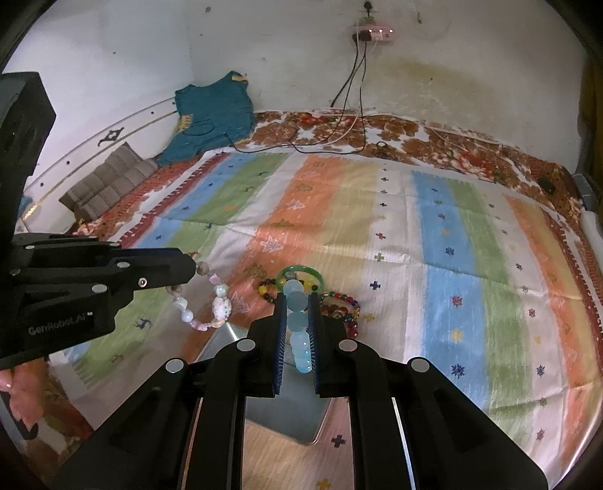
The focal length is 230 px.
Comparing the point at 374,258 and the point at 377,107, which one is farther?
the point at 377,107

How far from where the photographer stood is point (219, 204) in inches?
20.97

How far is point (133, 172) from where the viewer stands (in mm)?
666

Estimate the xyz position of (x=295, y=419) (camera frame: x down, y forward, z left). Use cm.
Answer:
(19.5, 20.9, 0.6)

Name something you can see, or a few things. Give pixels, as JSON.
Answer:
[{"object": "pastel bead bracelet", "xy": [205, 301]}]

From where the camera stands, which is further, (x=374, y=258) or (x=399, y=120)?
(x=399, y=120)

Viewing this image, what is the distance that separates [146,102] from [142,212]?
0.70 meters

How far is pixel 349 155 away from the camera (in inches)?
27.02

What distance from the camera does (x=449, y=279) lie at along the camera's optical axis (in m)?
0.33

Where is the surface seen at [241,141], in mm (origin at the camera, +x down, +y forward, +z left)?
(-420, 847, 238)

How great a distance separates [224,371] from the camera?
0.06 m

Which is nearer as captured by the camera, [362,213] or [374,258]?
[374,258]

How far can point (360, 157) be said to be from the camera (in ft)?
2.20

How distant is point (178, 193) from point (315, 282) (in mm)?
501

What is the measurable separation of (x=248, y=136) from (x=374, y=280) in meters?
0.81

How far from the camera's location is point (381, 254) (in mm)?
381

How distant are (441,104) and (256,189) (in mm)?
845

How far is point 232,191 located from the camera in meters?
0.57
